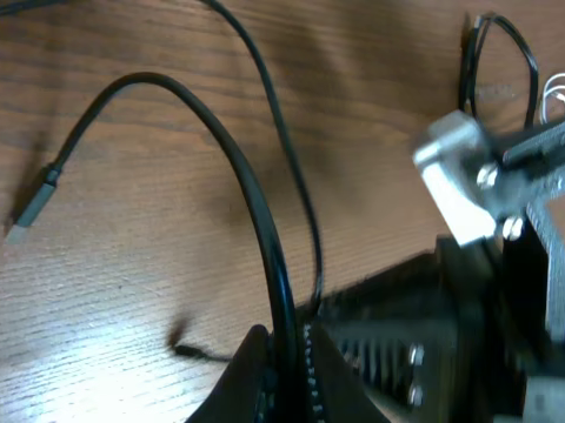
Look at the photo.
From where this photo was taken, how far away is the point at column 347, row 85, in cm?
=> about 31.1 cm
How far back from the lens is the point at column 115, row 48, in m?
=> about 0.219 m
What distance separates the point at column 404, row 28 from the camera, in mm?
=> about 345 mm
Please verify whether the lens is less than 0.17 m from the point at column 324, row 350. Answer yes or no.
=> yes
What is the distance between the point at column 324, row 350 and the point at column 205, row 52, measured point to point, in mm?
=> about 222 mm
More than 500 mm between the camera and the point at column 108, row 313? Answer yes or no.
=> no
